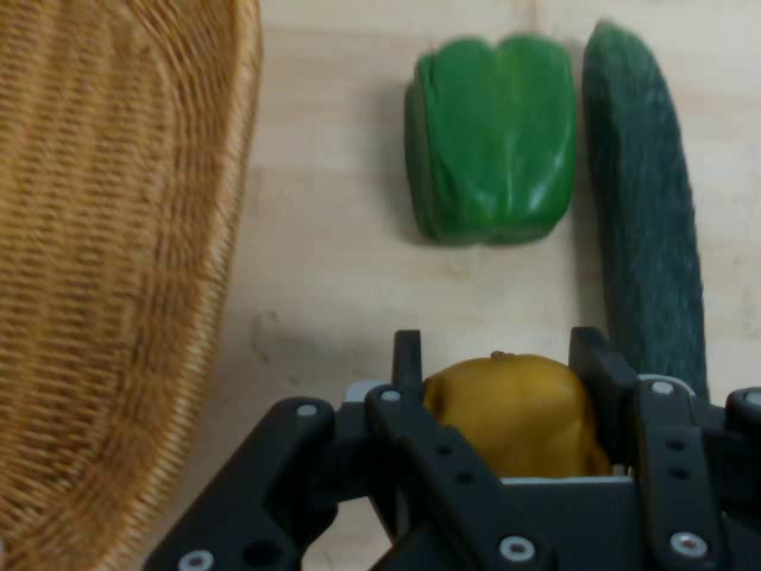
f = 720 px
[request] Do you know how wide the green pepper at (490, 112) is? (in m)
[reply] Best guess: 0.070 m.
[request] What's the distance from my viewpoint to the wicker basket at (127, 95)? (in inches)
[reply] Roughly 13.1 in from the viewpoint.
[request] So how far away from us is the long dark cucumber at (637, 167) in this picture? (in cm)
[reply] That's 31.4 cm.
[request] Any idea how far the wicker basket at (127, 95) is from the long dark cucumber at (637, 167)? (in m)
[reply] Straight line: 0.231 m.
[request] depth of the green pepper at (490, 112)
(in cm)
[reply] It's roughly 28.6 cm from the lens.
